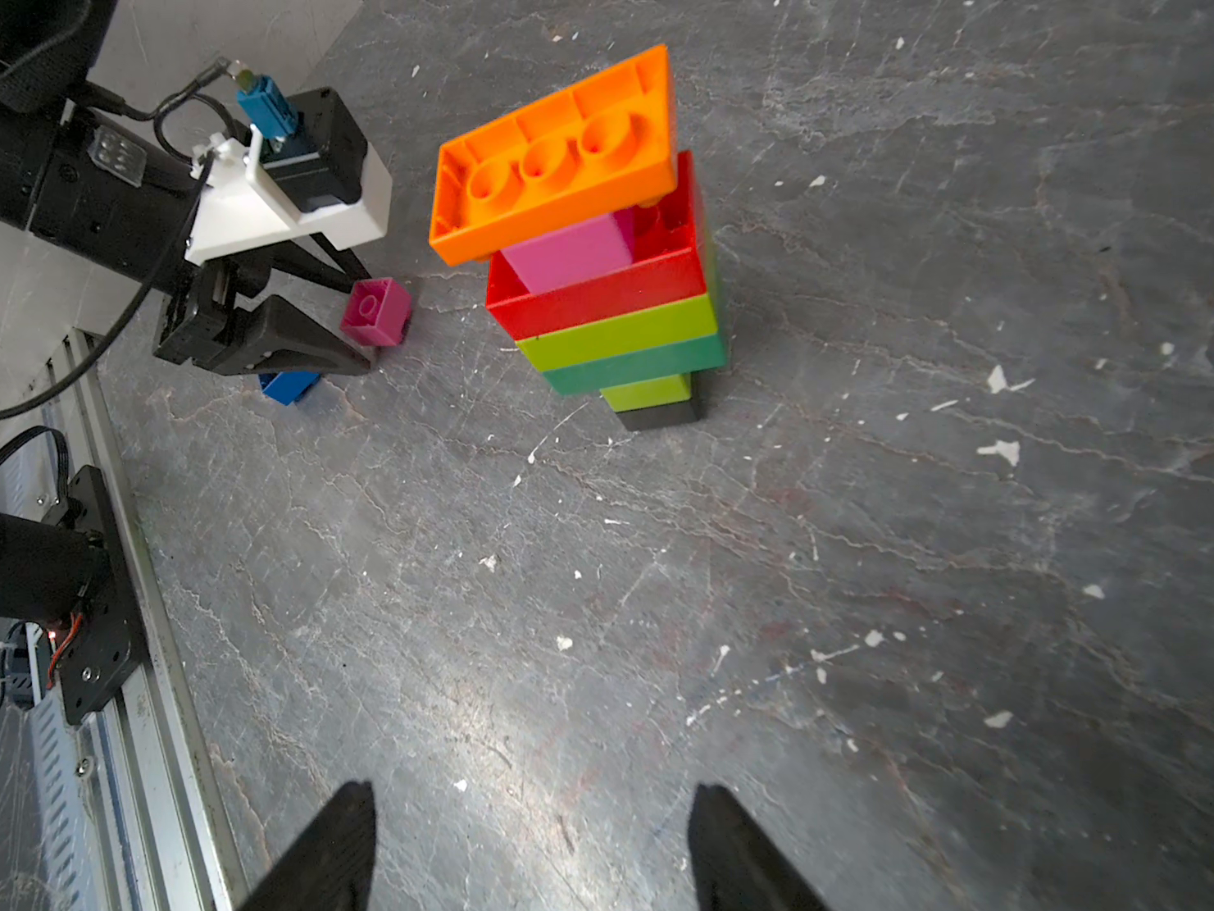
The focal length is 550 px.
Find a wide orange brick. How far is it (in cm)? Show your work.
Location: (557, 153)
Opposite edges: (431, 227), (675, 115)
Size in the image = √((675 - 431)² + (227 - 115)²) = 268 px
True size ≈ 6.5 cm
Depth = focal length · true size / size in the image = 550 · 6.5 / 268 = 13.3 cm
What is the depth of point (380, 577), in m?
0.293
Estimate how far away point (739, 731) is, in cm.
19.7
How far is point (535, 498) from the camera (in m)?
0.263
